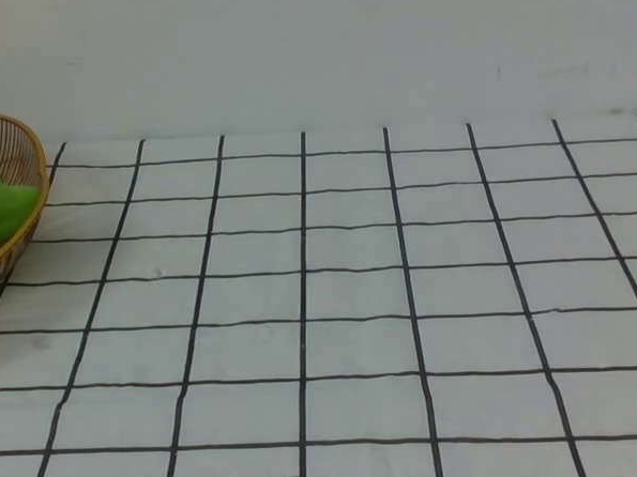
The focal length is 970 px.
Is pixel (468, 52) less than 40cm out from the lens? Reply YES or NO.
NO

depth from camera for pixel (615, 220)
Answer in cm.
53.6

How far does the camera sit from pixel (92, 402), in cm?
41.9

